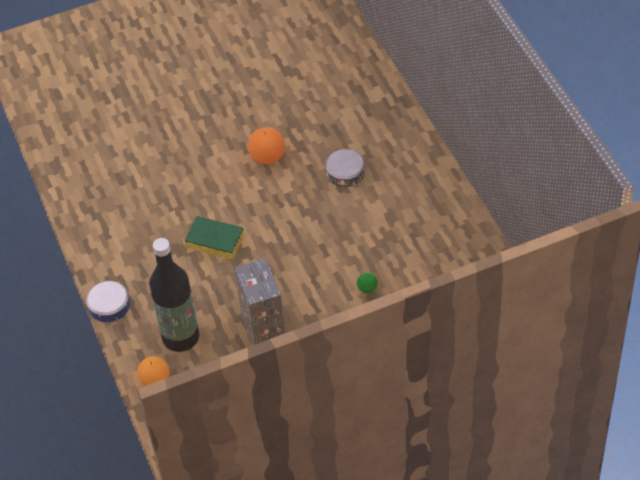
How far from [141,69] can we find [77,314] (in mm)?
936

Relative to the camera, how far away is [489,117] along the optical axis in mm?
3114

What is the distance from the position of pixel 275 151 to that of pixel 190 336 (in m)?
0.49

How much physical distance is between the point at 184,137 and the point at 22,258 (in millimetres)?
1120

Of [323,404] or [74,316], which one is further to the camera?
[74,316]

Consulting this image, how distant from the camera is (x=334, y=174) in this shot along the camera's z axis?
3.36 metres

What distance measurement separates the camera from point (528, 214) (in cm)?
309.4

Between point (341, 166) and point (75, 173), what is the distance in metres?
0.58

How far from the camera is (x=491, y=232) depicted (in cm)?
328.7

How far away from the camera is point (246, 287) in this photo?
119.31 inches

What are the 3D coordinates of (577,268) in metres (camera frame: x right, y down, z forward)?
(0.432, 0.048, 2.649)

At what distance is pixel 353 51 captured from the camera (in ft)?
11.92

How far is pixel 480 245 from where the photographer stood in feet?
10.72

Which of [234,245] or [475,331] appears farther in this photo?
[234,245]

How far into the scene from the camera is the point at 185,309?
3.05 metres

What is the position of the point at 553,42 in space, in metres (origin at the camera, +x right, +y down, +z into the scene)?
(0.718, -0.607, 4.851)

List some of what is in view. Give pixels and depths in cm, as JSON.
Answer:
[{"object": "can", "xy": [345, 168], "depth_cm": 337.0}, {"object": "box", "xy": [259, 301], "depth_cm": 300.9}]
